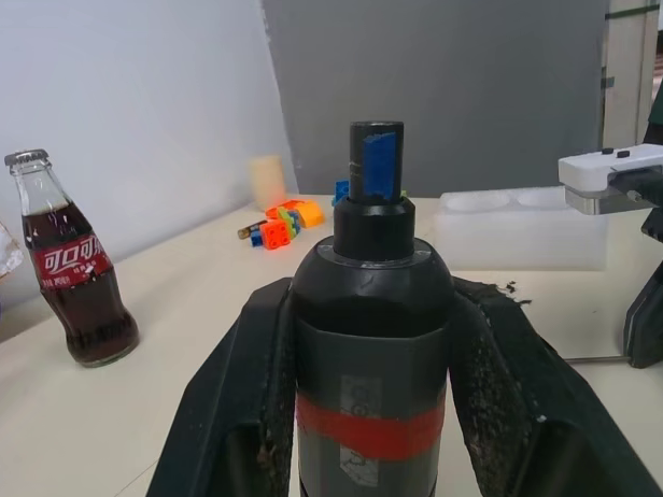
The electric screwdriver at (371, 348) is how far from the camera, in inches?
3.0 inches

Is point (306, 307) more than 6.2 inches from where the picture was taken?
no

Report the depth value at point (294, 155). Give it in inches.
37.9 inches

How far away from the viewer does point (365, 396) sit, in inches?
3.2 inches

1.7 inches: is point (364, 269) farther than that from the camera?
yes

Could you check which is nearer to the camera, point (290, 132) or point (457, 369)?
point (457, 369)

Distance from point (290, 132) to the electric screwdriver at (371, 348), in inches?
36.1 inches

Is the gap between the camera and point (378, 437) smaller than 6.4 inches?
yes

